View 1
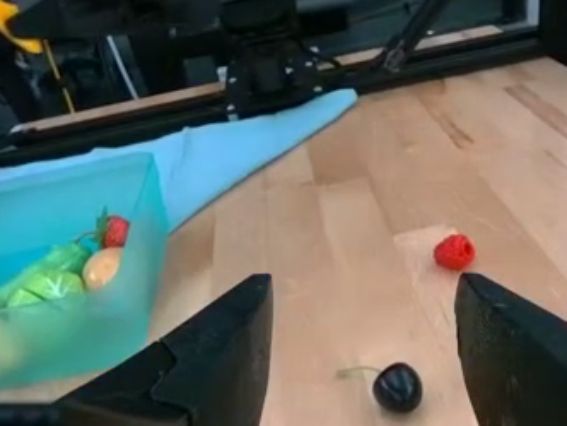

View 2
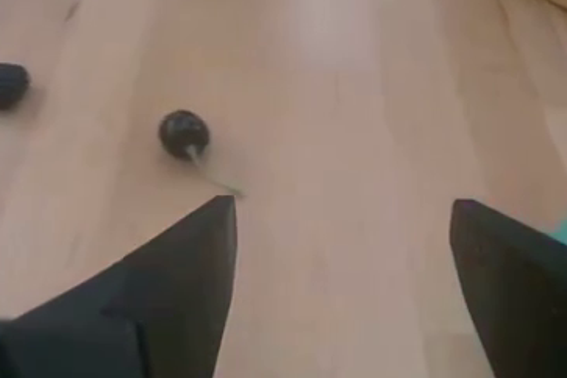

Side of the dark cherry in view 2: left.
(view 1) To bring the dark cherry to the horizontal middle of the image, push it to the left.
